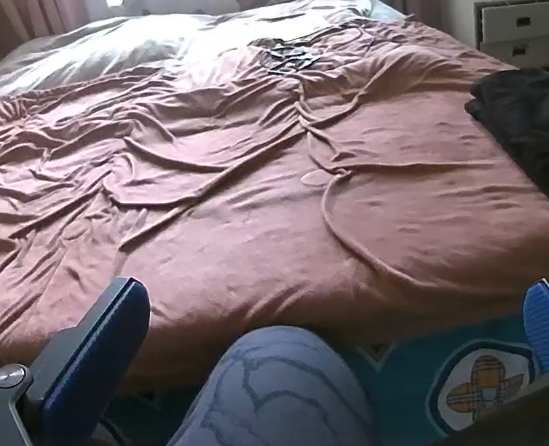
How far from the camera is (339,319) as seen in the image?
39.5 centimetres

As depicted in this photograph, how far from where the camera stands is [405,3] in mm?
1903

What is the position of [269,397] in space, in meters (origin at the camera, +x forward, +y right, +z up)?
(0.293, -0.006, -0.120)

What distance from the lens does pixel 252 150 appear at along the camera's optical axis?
615mm

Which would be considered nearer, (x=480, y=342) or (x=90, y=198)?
(x=480, y=342)

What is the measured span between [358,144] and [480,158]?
0.534 feet

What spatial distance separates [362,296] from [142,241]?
254mm

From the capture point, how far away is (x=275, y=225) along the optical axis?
1.581 ft

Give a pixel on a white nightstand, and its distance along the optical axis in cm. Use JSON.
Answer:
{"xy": [517, 22], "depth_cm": 161.8}

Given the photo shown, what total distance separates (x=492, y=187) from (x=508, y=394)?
0.24 metres

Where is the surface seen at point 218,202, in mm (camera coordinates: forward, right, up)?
(537, -67, 23)

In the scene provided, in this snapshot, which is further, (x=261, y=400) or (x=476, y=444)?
(x=476, y=444)

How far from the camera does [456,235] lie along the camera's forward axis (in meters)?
0.42

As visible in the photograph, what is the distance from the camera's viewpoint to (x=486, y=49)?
5.536ft

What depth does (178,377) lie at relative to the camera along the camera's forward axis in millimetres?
418

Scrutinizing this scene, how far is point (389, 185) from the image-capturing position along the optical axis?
504mm

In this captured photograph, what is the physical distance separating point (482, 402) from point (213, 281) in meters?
0.32
